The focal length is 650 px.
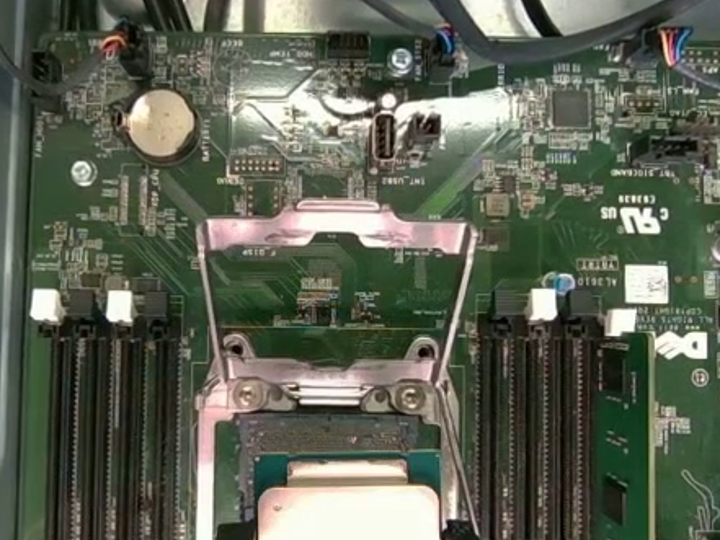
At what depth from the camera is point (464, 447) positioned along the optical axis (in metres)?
0.189

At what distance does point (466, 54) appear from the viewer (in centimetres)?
20.0

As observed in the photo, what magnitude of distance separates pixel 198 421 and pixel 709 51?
0.626 feet

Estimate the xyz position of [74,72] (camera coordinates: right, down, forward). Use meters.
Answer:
(-0.079, -0.054, 0.173)

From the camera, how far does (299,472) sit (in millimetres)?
150

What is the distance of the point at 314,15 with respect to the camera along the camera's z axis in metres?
0.211

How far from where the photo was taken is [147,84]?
19.2 cm

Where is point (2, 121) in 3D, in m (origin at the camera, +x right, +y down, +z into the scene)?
(-0.101, -0.042, 0.175)

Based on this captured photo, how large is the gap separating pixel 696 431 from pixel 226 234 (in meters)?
0.151

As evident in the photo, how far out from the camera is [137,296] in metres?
0.176

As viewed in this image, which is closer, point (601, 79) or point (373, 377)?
point (373, 377)

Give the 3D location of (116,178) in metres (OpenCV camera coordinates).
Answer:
(-0.073, -0.027, 0.189)

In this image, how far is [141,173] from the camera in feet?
0.623

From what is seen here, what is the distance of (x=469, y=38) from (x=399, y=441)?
4.19 inches

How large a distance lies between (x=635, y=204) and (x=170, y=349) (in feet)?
0.475

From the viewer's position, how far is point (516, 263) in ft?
0.645

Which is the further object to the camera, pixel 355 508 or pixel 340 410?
pixel 340 410

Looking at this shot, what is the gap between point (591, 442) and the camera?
18.9cm

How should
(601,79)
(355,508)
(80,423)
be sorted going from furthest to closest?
1. (601,79)
2. (80,423)
3. (355,508)

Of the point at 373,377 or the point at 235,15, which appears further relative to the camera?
the point at 235,15

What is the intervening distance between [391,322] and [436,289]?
0.055 ft

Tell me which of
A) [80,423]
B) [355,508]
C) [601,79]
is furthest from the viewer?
[601,79]

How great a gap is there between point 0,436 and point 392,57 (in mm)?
158
